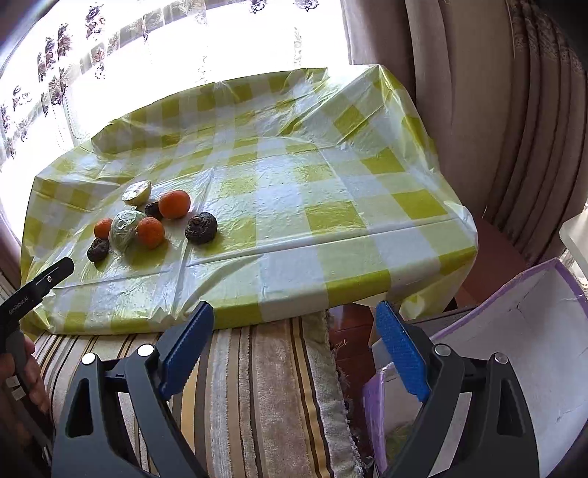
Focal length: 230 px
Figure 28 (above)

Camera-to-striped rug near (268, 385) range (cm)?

about 13.9 cm

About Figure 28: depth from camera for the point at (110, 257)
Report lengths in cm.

about 24.4 cm

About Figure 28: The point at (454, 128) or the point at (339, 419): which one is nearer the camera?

the point at (339, 419)

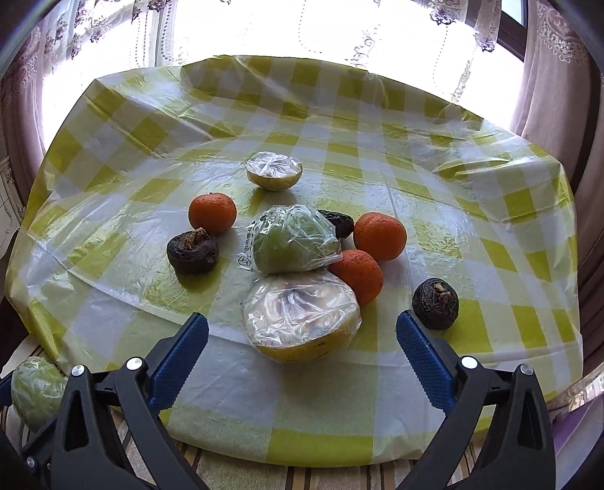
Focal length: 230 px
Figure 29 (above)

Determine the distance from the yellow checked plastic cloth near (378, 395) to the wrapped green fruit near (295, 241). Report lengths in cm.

about 10.7 cm

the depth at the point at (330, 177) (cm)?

about 29.8 cm

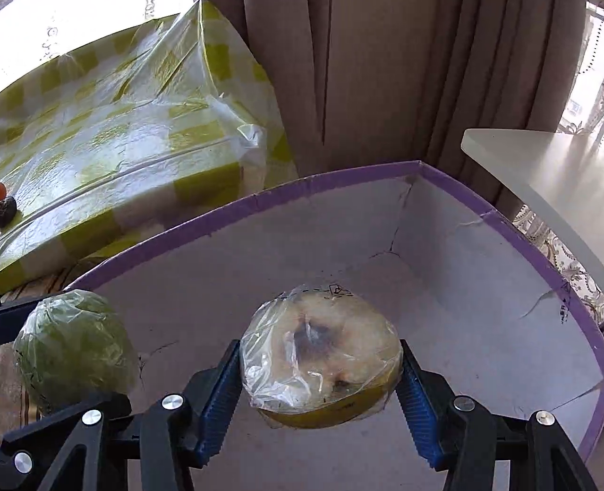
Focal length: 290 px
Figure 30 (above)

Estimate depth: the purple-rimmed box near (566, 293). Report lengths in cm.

about 14.1 cm

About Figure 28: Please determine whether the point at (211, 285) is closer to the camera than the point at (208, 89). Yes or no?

yes

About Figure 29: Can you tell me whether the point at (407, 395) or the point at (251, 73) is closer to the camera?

the point at (407, 395)

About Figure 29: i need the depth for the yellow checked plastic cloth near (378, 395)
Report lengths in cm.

about 11.4 cm

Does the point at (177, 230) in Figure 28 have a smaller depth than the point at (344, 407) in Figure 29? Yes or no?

no

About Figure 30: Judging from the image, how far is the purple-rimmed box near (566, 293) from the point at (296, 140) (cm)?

about 49.7 cm

